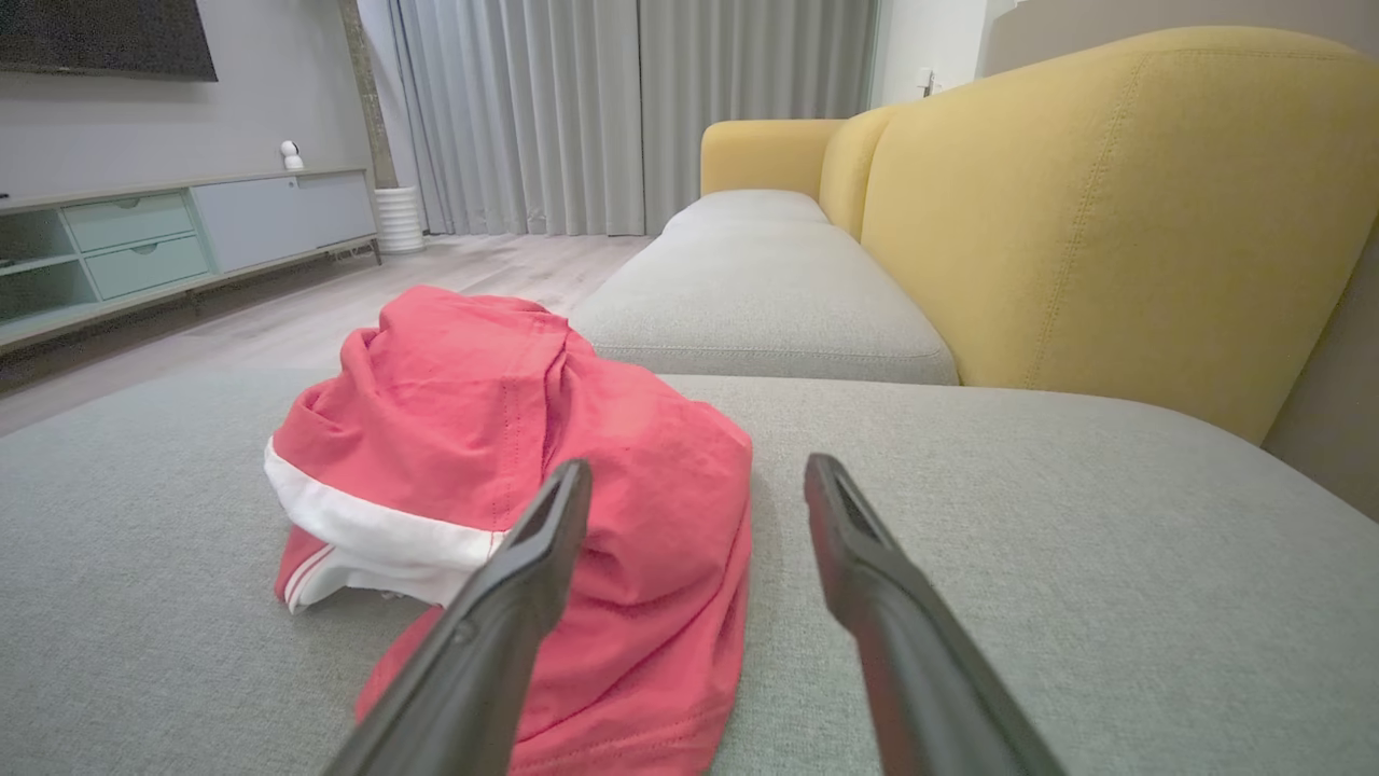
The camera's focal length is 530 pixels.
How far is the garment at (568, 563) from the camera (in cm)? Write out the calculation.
True span ≈ 22.9 cm
Opposite edges: (298, 401), (740, 666)
Span in pixels = √((740 − 298)² + (666 − 401)²) = 515 px
Depth = focal length × true span / span in pixels = 530 × 22.9 / 515 = 23.6 cm
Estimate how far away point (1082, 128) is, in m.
0.51
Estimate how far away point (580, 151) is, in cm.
367.3
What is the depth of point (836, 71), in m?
3.31
